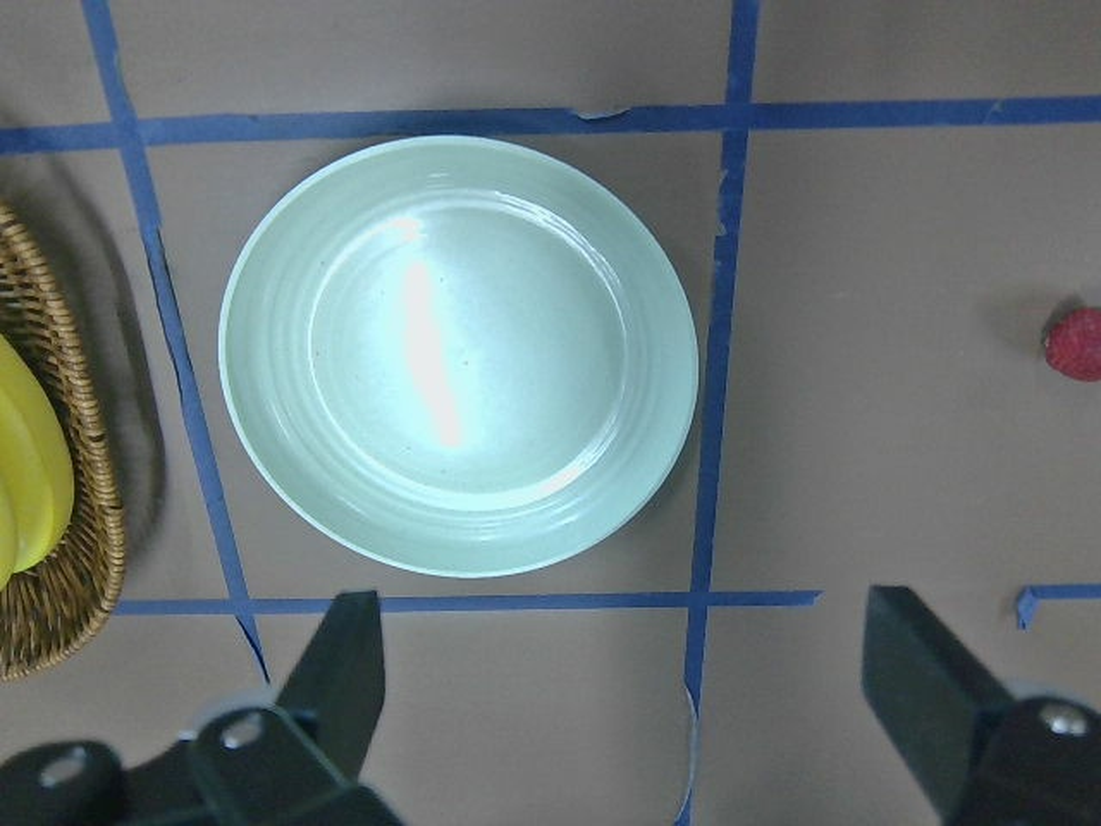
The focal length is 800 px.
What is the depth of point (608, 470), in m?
0.363
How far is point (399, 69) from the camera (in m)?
0.301
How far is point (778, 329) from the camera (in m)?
0.347
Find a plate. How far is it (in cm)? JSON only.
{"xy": [456, 334], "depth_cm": 34.2}
